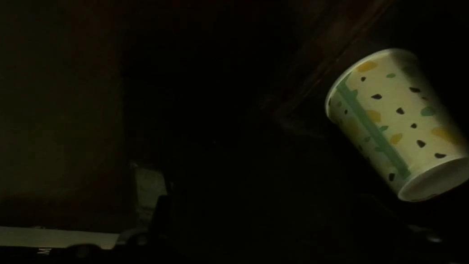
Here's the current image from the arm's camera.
- the depth at the cup? A rough figure will do.
- 265 millimeters
- The length of the cup is what? A rough figure will do.
- 132 millimeters
